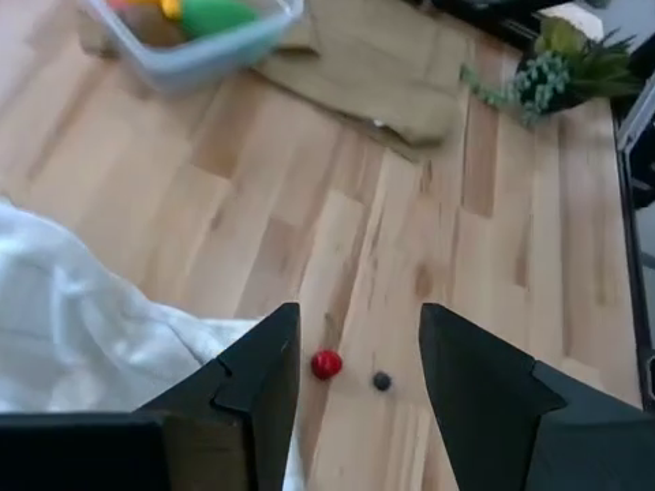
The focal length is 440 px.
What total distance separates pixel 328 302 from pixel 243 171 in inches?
5.45

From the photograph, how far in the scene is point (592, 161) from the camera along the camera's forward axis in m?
0.562

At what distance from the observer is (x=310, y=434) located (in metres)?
0.322

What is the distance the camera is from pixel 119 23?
0.330 m

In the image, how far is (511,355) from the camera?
0.250 feet

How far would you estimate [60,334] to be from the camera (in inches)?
9.94

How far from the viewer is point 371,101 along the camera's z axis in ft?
1.547

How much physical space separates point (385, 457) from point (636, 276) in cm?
37.3

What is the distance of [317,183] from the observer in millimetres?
414

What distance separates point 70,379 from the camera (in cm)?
25.4

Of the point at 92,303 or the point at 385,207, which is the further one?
the point at 385,207

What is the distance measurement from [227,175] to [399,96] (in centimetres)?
22.0

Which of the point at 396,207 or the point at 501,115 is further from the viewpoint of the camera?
the point at 501,115

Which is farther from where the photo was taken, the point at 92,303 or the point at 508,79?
the point at 508,79

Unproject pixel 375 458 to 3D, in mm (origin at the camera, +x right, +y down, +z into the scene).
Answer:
(36, 160, 329)

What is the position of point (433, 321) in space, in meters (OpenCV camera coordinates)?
(0.023, 0.016, 0.096)

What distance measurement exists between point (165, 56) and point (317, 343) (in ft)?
0.822

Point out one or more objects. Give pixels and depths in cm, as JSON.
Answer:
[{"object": "red berry", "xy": [325, 364], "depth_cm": 33.0}, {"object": "dark berry", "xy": [382, 382], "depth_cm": 34.8}]
